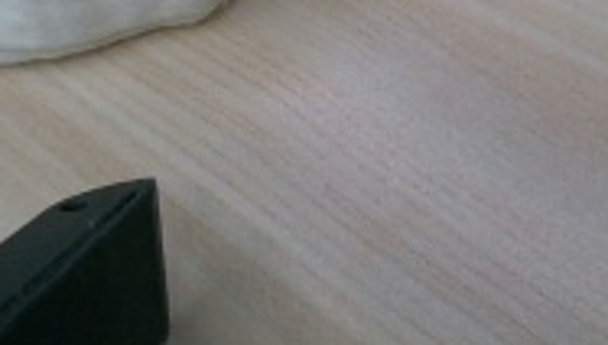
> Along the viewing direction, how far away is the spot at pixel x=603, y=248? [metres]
0.097
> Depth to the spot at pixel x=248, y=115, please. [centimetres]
11.6
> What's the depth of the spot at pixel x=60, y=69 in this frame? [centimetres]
12.5
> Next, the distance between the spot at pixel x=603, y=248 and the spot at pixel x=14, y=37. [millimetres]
102
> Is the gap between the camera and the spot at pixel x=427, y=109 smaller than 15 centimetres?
Yes
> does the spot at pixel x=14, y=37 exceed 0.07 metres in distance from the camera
Yes
